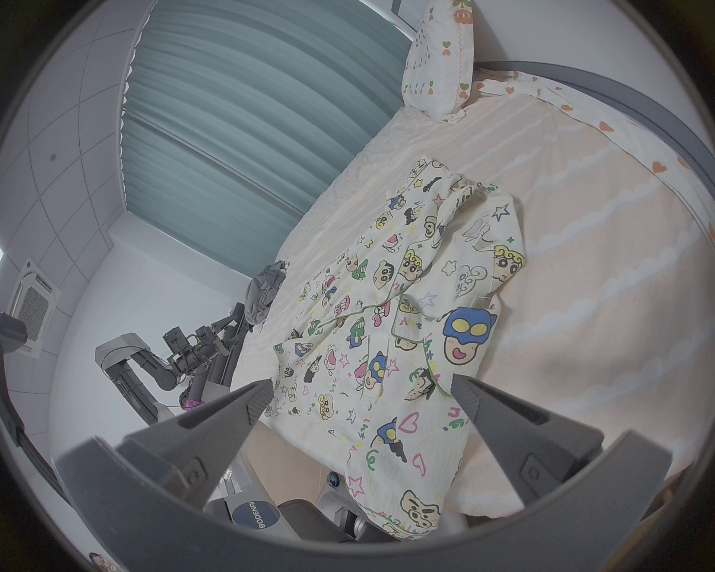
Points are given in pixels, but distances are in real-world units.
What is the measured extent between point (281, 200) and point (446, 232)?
73.04 inches

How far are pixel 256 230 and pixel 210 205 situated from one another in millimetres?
599

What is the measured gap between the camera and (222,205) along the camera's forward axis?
1733 mm

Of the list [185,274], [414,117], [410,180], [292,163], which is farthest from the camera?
[185,274]

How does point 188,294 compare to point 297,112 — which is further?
point 188,294

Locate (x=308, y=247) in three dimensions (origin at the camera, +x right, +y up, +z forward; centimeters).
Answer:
(-22.5, 18.0, 86.7)

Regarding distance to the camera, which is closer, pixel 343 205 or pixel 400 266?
pixel 400 266

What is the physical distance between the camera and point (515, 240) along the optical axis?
6.31 inches

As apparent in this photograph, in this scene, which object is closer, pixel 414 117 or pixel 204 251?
pixel 414 117

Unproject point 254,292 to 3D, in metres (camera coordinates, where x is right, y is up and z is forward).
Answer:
(-0.580, -0.032, 1.014)

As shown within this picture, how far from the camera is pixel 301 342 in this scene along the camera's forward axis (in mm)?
416

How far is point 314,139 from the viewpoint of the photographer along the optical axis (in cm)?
125.1

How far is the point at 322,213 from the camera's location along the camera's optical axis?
1.01 metres

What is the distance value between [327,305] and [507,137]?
49.4 cm

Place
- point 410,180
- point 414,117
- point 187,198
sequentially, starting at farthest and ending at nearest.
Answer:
point 187,198 → point 414,117 → point 410,180

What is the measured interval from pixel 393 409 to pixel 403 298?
13.9cm

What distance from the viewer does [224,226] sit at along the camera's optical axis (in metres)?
1.97

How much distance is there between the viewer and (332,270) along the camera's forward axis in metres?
0.49

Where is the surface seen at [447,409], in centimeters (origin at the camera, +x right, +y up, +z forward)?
(7.5, -10.1, 13.4)

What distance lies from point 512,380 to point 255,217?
228.4cm

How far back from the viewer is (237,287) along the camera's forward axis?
2.61 metres

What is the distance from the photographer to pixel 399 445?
16.2 centimetres

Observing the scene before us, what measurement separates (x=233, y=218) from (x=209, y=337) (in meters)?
1.95
